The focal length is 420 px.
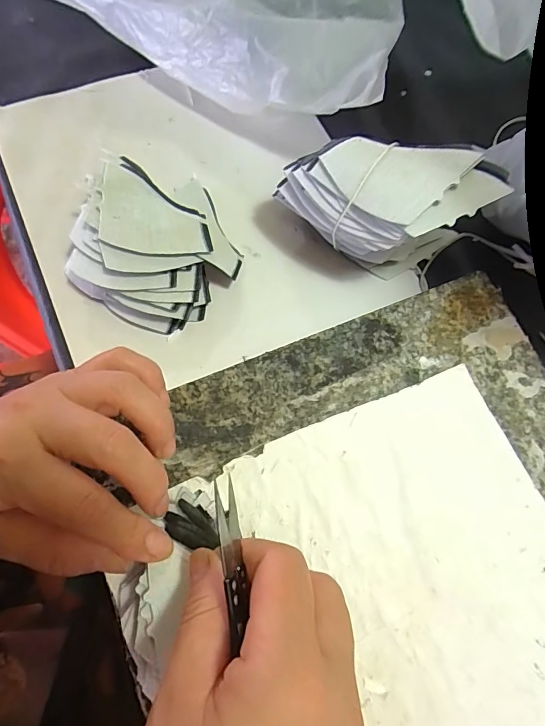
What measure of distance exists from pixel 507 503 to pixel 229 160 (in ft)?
1.078

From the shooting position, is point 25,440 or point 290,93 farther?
point 290,93

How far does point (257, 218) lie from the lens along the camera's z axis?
0.335 meters

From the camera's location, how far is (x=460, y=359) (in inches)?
10.77

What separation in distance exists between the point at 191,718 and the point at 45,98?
0.442 m

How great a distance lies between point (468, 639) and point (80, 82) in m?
0.507

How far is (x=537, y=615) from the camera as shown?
233mm

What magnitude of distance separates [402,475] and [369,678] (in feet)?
0.356

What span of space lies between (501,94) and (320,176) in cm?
25.1

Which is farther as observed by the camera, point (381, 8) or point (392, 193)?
point (381, 8)

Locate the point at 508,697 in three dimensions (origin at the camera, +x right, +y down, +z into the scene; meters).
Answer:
(0.126, 0.179, 0.222)

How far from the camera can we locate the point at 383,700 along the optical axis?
219 mm

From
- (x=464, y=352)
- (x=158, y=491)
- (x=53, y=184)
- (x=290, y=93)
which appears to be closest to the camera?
(x=158, y=491)

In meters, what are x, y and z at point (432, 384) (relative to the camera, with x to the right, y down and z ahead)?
(0.103, 0.014, 0.268)

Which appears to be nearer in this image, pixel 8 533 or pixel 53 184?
pixel 8 533

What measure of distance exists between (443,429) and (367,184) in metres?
0.158

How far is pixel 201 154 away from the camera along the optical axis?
351 millimetres

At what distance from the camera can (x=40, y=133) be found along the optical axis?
0.349 metres

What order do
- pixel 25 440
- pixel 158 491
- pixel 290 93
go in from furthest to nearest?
pixel 290 93
pixel 158 491
pixel 25 440

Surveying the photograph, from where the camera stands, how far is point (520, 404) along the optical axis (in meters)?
0.266

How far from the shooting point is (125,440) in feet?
0.606

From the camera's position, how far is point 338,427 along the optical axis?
259 millimetres

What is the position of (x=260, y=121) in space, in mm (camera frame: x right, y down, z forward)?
(-9, -197, 338)
